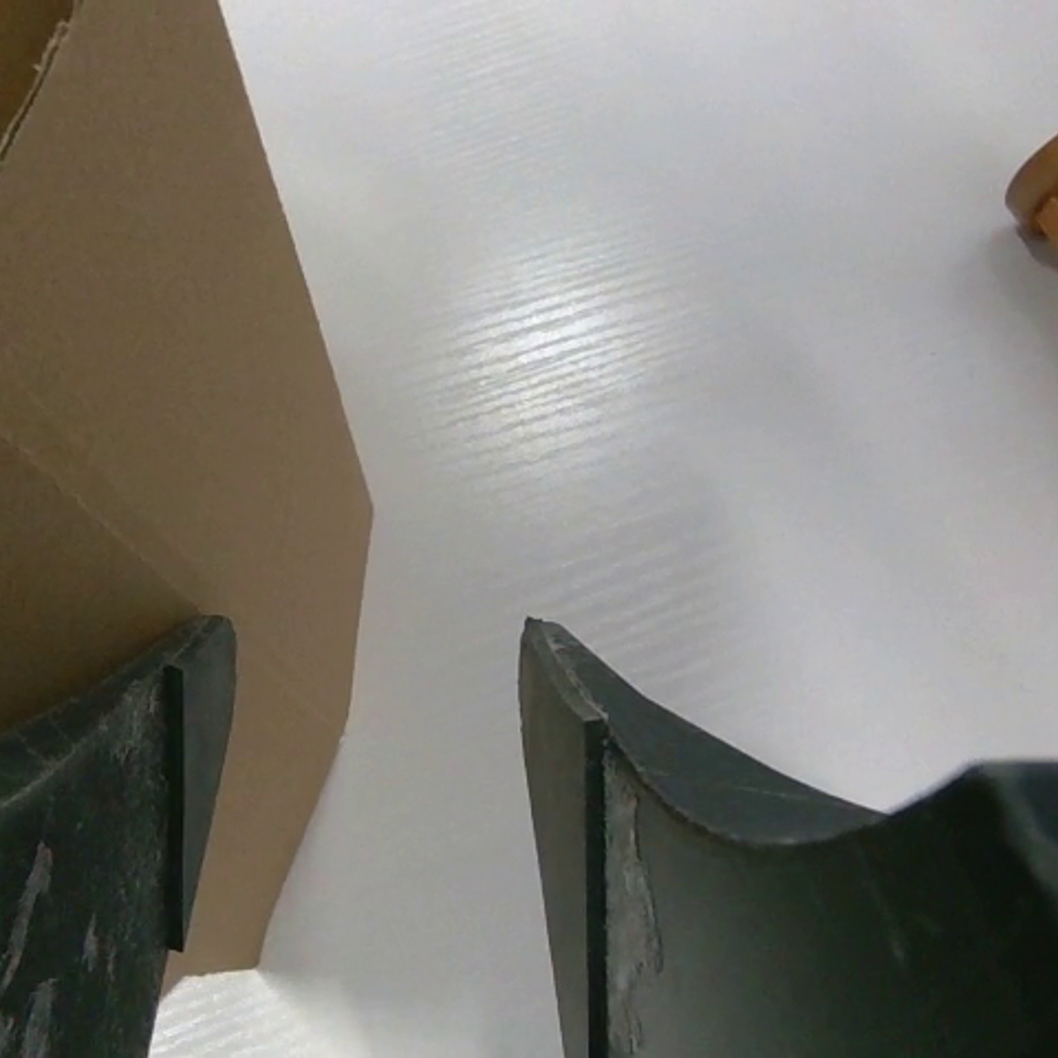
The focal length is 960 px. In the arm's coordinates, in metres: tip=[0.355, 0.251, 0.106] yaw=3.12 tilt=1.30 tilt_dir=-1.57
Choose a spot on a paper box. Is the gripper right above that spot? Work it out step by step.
Paper box: at (56, 400)
Spot straight below the gripper: (416, 759)
Offset right in the image ≈ -0.027 m
Offset up in the image ≈ 0.007 m
Image right, in the arm's axes = (cos(yaw), sin(yaw)) = (cos(3.12), sin(3.12)) = (-1.000, 0.022)
Image up, in the arm's axes = (-sin(yaw), cos(yaw)) = (-0.022, -1.000)
Move = offset right · image right + offset up · image up = -0.027 · (-1.000, 0.022) + 0.007 · (-0.022, -1.000) = (0.027, -0.008) m
Target = tip + move = (0.355, 0.251) + (0.027, -0.008) = (0.382, 0.243) m
Length of the move = √(0.027² + (-0.008)²) = 0.028 m
Lined up (within 0.02 m)? 0.028 ≥ 0.02, so no
